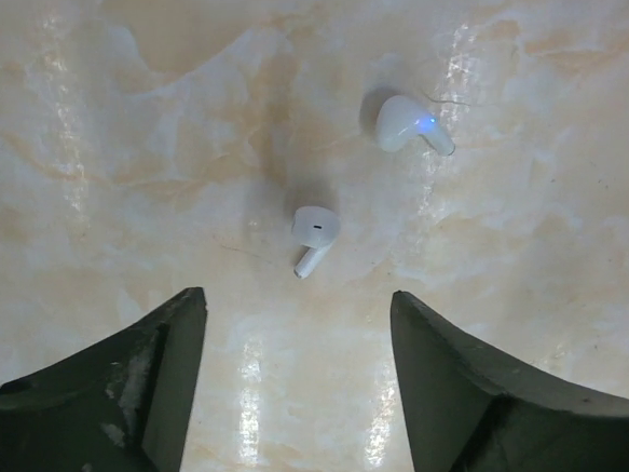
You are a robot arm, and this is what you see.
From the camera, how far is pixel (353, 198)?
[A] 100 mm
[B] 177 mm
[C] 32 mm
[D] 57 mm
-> B
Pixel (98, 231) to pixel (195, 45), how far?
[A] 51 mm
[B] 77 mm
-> B
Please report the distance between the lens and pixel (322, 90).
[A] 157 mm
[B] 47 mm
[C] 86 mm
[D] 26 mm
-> A
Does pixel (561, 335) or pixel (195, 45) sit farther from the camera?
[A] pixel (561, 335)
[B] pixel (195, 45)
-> A
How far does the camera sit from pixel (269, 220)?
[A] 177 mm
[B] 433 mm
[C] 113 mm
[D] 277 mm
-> A
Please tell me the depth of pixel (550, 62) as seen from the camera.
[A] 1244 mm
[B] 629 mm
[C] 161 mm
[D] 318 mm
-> C
